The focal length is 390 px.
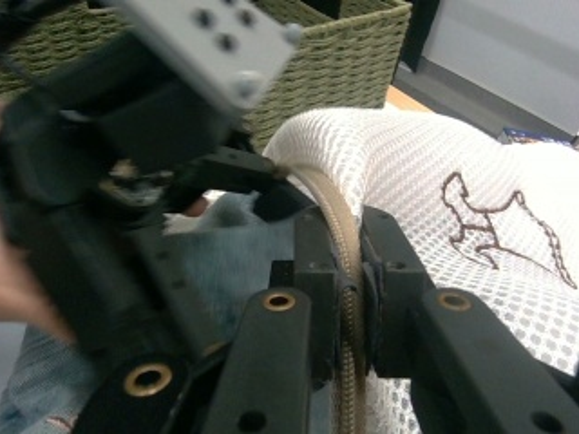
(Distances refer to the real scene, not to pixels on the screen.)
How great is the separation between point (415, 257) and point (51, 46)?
0.499 meters

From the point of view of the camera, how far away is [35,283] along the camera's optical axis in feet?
0.439

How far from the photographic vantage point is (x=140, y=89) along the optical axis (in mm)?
105

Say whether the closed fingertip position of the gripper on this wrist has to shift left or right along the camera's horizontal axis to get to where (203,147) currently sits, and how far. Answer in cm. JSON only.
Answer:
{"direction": "left", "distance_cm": 3.7}

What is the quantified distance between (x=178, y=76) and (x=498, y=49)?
173.0cm

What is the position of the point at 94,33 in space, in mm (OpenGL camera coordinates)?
(-221, 209, -456)

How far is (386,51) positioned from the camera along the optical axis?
0.382 meters

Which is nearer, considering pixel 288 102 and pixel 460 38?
pixel 288 102

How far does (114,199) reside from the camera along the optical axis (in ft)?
0.388

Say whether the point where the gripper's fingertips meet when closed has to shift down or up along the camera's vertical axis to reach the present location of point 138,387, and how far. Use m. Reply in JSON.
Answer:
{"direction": "down", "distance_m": 0.018}

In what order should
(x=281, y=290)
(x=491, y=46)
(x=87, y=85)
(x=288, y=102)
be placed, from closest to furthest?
(x=281, y=290)
(x=87, y=85)
(x=288, y=102)
(x=491, y=46)

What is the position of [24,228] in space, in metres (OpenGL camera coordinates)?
(-0.074, -0.003, -0.113)

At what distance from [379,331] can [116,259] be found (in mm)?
82

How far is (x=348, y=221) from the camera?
0.314 ft

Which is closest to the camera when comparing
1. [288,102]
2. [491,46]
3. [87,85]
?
[87,85]

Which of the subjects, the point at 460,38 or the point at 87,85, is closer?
the point at 87,85

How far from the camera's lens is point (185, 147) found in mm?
111

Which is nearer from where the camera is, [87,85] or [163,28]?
[163,28]

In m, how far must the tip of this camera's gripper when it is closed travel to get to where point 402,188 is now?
0.079

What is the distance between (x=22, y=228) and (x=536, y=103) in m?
1.746

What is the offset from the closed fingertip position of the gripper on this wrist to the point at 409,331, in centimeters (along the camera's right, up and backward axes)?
(0.9, -1.5, 3.9)

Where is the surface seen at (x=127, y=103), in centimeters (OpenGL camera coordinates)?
(-4.3, 3.0, -10.5)

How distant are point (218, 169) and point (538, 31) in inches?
63.97

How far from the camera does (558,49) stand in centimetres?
132.5

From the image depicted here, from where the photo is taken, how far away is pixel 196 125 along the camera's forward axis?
0.106 metres

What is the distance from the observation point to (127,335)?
0.119m
